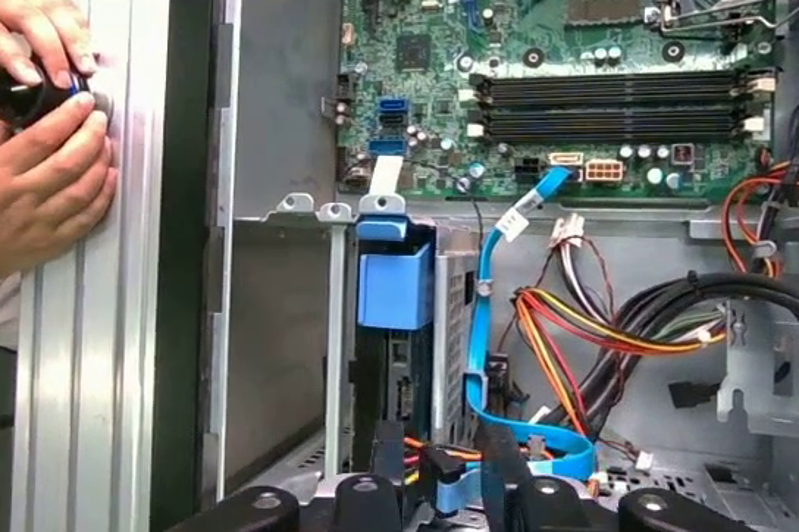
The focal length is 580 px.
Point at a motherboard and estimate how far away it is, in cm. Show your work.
Position in the image: (548, 15)
Endpoints: (341, 33), (774, 33)
Apparent span = 774 - 341 = 433 px
Physical span: about 24.1 cm
Depth = focal length * physical span / apparent span = 580 * 24.1 / 433 = 32.3 cm
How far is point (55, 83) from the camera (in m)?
0.400
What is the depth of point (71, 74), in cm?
40.9
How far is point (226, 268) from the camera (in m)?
0.213
